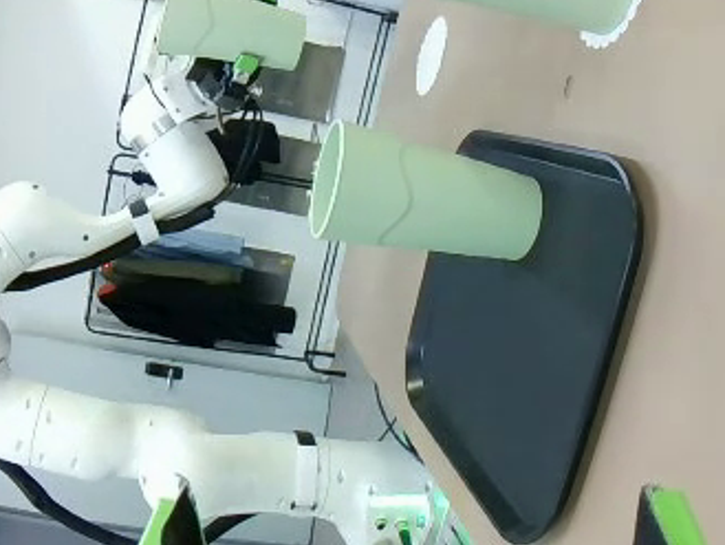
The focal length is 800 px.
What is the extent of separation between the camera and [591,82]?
1.761ft

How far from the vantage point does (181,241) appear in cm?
418.7

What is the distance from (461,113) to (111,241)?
55.5cm

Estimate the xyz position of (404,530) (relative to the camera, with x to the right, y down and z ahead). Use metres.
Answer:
(0.053, 0.340, 1.017)

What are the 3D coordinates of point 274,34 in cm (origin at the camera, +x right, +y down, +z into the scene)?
(-10.6, -28.2, 91.9)

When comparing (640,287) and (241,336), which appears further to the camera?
(241,336)

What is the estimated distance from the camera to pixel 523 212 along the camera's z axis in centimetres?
57.0

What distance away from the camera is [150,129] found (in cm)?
106.7

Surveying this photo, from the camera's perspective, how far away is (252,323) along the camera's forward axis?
430.1 centimetres

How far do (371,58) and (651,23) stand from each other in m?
3.957

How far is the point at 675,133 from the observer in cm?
42.9

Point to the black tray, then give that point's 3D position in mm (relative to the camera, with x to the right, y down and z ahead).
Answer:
[543, 378], at (123, 72, 531)

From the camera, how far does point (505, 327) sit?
605 mm

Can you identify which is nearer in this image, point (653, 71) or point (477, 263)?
point (653, 71)

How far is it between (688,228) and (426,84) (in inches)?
21.98

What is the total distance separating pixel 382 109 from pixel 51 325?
354.7 cm

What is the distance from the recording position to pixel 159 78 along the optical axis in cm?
100.8
